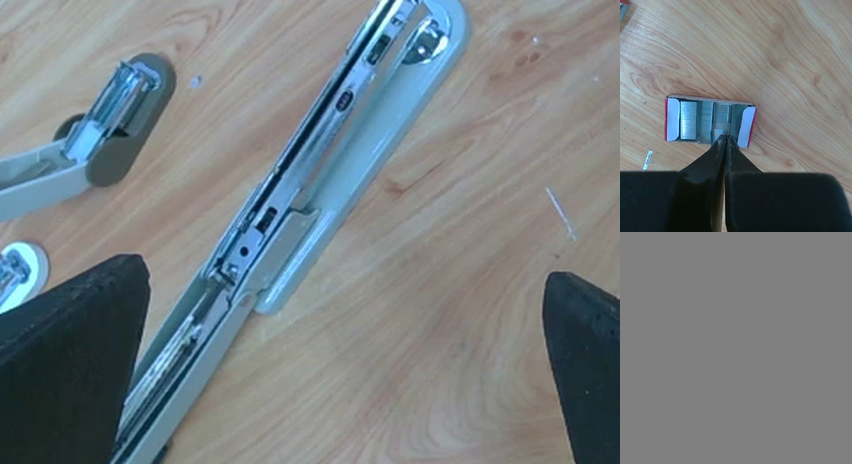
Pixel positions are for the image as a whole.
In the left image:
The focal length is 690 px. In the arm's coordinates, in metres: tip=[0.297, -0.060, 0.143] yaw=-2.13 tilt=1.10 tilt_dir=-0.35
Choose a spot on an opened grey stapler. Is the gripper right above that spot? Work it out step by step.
Opened grey stapler: at (320, 161)
Where the gripper would land: (468, 302)
Gap right in the picture ≈ -0.052 m
Gap up in the picture ≈ 0.053 m
Picture right, in the arm's axes = (cos(yaw), sin(yaw)) = (cos(-2.13), sin(-2.13)) = (-0.531, -0.848)
Picture up, in the arm's axes = (-sin(yaw), cos(yaw)) = (0.848, -0.531)
Move = gap right · picture right + gap up · picture up = -0.052 · (-0.531, -0.848) + 0.053 · (0.848, -0.531) = (0.073, 0.016) m
Target = tip + move = (0.297, -0.060) + (0.073, 0.016) = (0.370, -0.044) m
Length of the move = √(0.073² + 0.016²) = 0.075 m
Lined up (within 0.02 m)? 0.075 ≥ 0.02, so no
